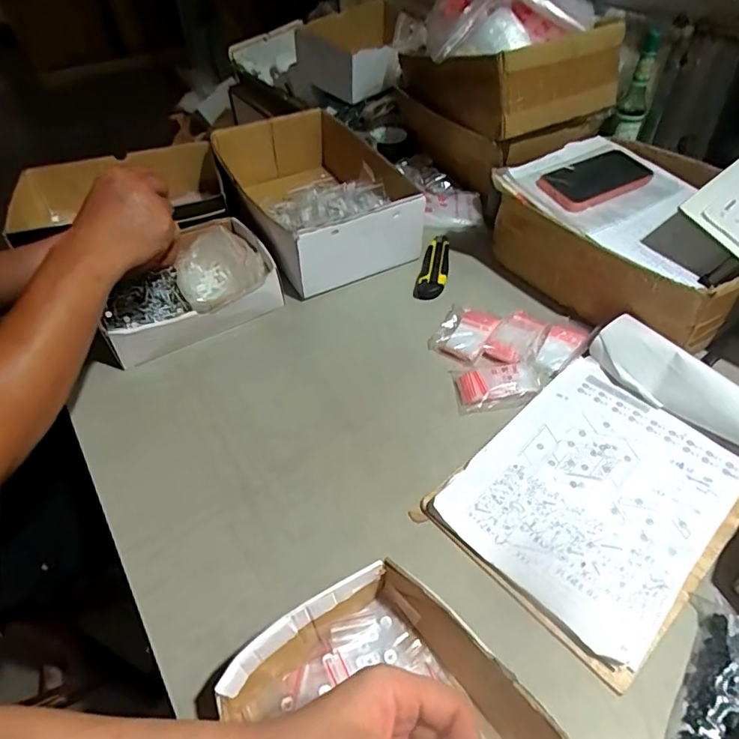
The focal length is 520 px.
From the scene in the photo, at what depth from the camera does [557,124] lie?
796 millimetres

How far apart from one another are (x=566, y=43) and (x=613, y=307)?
1.235 ft

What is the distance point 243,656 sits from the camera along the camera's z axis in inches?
14.88

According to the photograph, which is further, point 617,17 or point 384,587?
point 617,17

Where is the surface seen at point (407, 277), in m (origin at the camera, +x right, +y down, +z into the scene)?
(0.055, -0.133, 0.754)

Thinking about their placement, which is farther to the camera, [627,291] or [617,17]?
[617,17]

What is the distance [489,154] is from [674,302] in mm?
371

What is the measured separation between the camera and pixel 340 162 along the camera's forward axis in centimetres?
90.6

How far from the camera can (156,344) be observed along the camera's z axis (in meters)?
0.659

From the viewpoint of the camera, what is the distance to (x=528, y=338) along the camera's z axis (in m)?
0.642

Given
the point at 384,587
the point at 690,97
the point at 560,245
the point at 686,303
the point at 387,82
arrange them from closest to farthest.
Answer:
the point at 384,587
the point at 686,303
the point at 560,245
the point at 690,97
the point at 387,82

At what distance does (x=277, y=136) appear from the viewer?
82.7 centimetres

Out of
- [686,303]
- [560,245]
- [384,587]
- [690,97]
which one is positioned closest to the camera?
[384,587]

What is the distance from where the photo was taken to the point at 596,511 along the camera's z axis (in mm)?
511

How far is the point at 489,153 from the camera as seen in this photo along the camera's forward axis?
0.797 metres

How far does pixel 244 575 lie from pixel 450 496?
0.689 feet

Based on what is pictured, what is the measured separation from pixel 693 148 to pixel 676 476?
0.575 meters

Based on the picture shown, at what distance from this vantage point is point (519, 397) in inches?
23.61

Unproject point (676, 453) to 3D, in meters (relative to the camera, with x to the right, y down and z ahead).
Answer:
(0.322, 0.088, 0.547)

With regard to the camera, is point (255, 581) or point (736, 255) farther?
point (736, 255)

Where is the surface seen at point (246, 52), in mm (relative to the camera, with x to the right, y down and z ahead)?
(-288, -747, 1226)

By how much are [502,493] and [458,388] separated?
140mm

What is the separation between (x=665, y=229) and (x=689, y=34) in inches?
13.40
